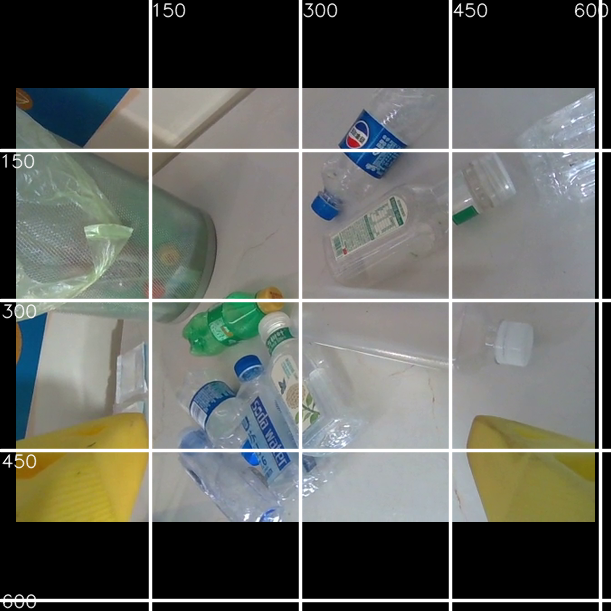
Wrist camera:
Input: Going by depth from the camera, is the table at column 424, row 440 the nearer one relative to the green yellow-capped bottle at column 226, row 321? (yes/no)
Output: Yes.
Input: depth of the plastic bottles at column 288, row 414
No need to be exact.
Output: Estimated at 13 inches.
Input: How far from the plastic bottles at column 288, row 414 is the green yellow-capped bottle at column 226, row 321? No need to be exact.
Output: My estimate is 6 inches.
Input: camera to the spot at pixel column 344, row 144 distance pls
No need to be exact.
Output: I'd say 14 inches.
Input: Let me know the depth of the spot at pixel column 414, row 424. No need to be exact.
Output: Estimated at 12 inches.
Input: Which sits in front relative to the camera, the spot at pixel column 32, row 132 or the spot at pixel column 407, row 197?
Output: Going with the spot at pixel column 407, row 197.
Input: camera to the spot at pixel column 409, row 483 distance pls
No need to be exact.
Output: That's 12 inches.
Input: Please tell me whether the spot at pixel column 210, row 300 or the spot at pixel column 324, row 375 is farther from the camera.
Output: My answer is the spot at pixel column 210, row 300.
